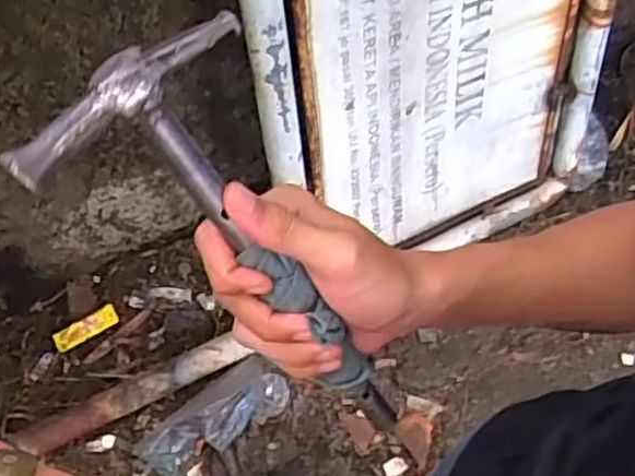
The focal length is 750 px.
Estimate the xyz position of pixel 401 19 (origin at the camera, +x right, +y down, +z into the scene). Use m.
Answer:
(0.127, -0.330, 1.125)

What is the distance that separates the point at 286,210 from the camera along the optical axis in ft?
1.109

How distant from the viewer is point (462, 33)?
1202 mm

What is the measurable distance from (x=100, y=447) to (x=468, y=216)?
83.1cm

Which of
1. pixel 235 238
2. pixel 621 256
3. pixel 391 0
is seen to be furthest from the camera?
pixel 391 0

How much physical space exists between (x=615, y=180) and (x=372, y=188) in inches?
26.83

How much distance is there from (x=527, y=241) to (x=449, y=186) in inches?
39.96

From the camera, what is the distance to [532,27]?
125.7 centimetres

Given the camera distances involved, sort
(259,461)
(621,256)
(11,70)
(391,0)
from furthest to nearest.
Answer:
(259,461) → (391,0) → (11,70) → (621,256)

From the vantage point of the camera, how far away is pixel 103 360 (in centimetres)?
138.2

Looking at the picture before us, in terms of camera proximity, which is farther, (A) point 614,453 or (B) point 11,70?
(B) point 11,70

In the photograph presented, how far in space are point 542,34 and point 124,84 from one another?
44.78 inches

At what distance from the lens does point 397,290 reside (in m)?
0.355

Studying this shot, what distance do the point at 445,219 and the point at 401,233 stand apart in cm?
9.5

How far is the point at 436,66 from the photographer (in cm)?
122.3

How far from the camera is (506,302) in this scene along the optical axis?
1.394 feet

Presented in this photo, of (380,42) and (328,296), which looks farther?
(380,42)

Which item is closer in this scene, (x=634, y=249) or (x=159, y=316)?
(x=634, y=249)

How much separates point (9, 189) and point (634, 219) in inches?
37.20

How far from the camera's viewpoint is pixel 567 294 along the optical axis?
439 millimetres

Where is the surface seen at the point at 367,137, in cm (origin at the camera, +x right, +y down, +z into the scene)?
(8.4, -17.0, 125.4)

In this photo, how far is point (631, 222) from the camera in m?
0.473

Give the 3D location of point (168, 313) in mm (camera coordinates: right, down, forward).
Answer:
(-289, 148, 1441)
